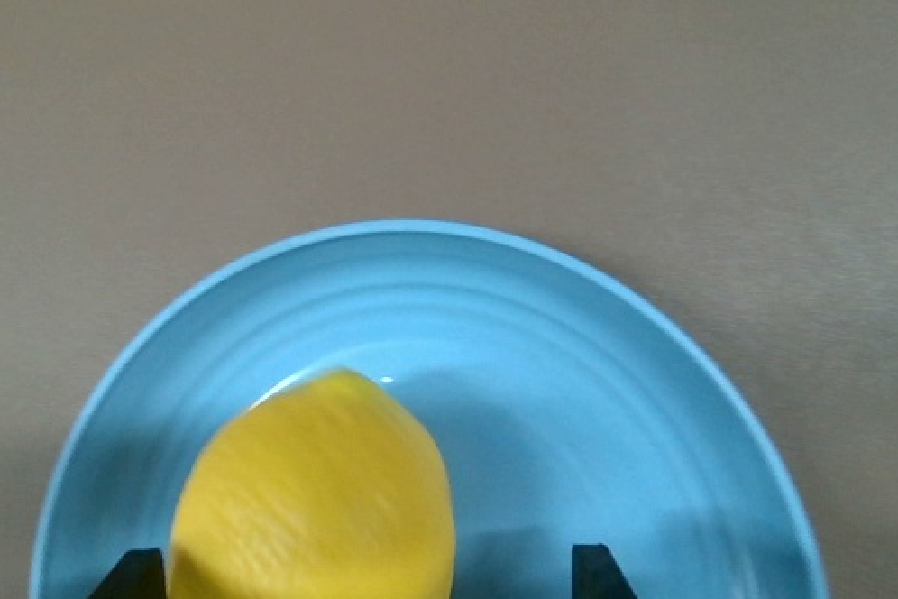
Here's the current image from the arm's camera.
Relative to the gripper's fingertips, the lemon is positioned 0.9 centimetres left, 1.7 centimetres up and 2.8 centimetres back.
In the camera picture, the vertical way to aim at the blue plate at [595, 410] is up.
For alignment with the blue plate, the direction of travel is right.
Counting only the direction the gripper points, the blue plate is ahead of the jaw tips by 1.3 centimetres.
